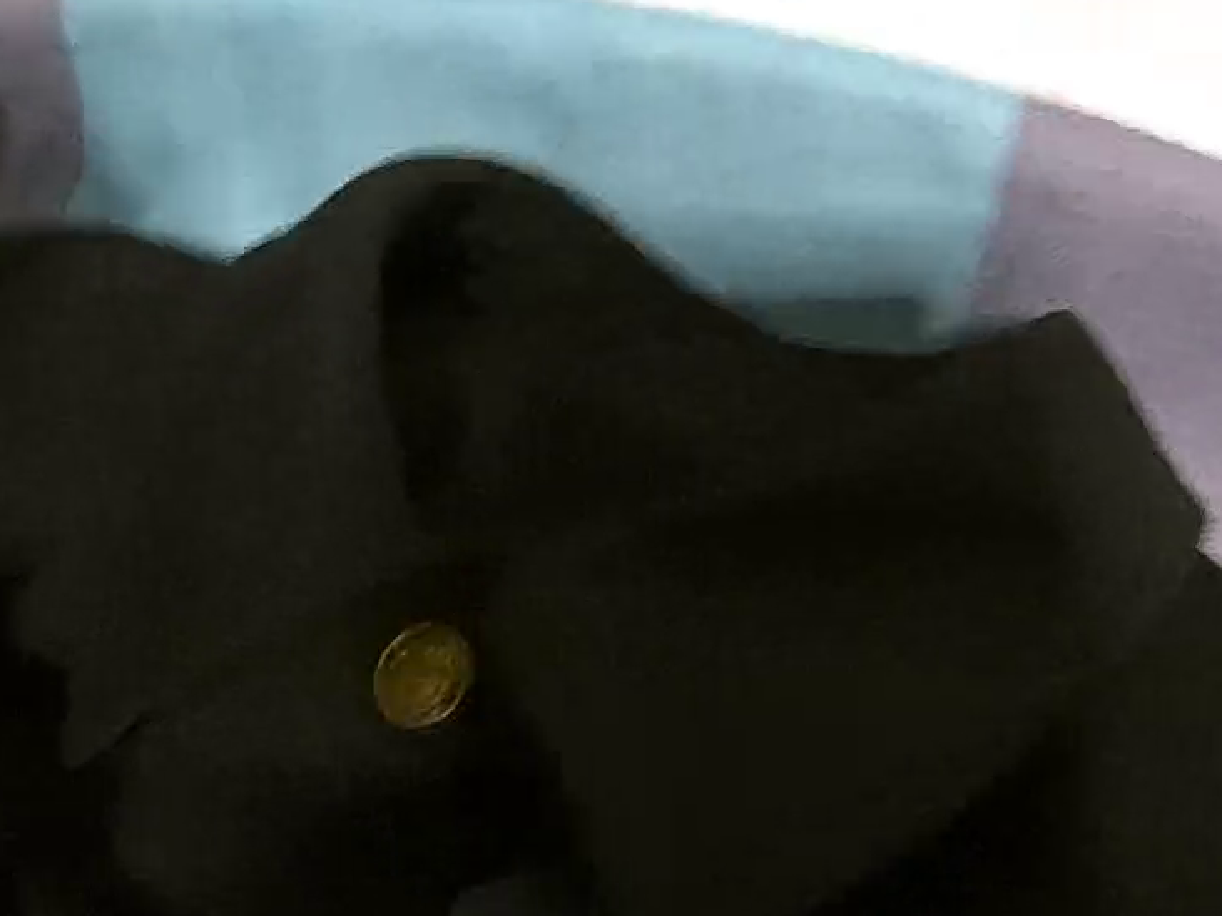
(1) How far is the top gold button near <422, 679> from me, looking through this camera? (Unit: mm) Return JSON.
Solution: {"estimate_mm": 118}
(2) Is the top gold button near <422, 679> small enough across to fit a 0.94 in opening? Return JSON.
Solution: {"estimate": true}
